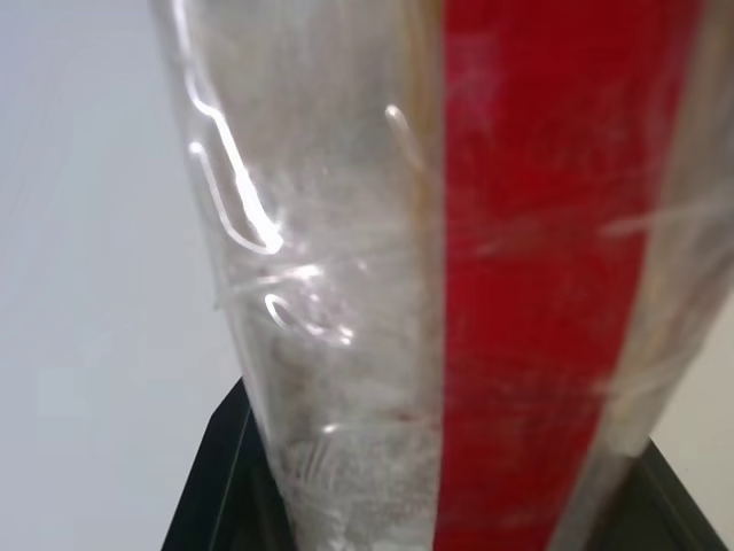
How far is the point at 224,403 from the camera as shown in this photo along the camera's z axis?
7.3 centimetres

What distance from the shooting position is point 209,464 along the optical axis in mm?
64

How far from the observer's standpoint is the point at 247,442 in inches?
2.68

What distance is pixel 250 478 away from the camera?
66 mm

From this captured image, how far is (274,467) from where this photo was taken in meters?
0.07

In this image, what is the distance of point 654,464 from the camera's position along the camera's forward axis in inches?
2.80

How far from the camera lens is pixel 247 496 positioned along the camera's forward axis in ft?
0.21
